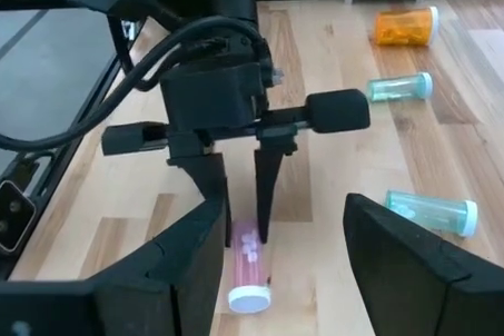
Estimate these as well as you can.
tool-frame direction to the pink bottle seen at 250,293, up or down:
Down.
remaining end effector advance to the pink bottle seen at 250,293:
9.1 cm.
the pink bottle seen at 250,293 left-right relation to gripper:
Left.
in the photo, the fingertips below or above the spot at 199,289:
Above.
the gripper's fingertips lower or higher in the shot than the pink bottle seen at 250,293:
Higher.
